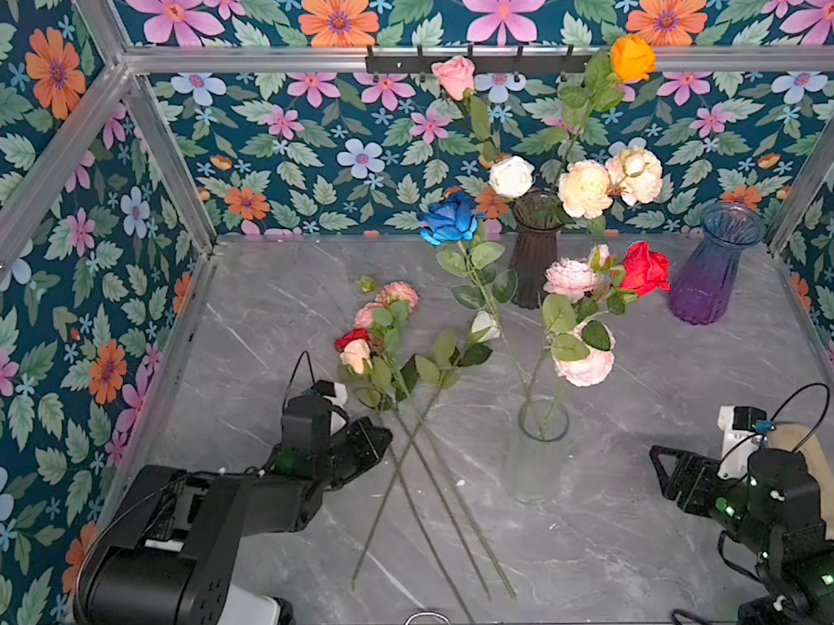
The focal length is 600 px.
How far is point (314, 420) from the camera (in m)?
0.751
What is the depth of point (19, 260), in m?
0.761
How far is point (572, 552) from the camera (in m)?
0.845
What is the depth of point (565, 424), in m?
0.752
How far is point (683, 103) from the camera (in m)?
1.023
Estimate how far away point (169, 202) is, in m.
1.142
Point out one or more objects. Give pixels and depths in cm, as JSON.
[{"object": "dark pink ribbed glass vase", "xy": [535, 216], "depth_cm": 93.0}, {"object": "red rose stem", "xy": [646, 270], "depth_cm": 59.5}, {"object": "clear glass cup", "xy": [542, 428], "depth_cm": 79.2}, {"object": "yellow rose stem", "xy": [632, 57], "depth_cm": 86.1}, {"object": "pink rose stem", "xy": [455, 75], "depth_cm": 84.5}, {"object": "pink double carnation stem", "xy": [581, 347], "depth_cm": 64.0}]
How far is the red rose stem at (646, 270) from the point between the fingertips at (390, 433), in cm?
51.4
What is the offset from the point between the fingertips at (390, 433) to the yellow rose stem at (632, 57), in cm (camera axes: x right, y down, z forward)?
35.7, -56.1, -7.8
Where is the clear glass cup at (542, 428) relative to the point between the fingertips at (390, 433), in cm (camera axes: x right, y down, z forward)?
21.9, -4.2, -14.6
